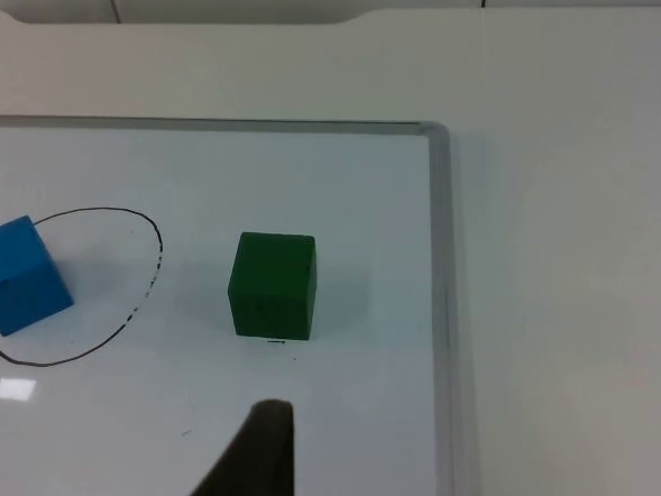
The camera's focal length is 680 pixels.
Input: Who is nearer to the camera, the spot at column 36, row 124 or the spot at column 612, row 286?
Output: the spot at column 612, row 286
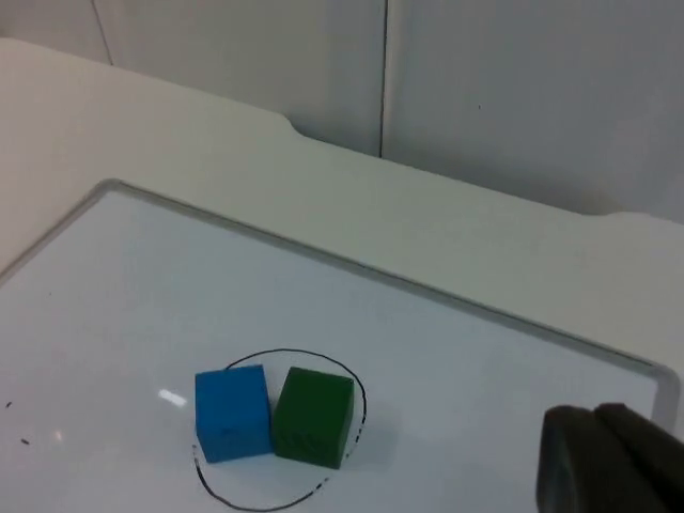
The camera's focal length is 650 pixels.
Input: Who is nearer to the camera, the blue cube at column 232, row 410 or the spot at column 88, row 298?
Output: the blue cube at column 232, row 410
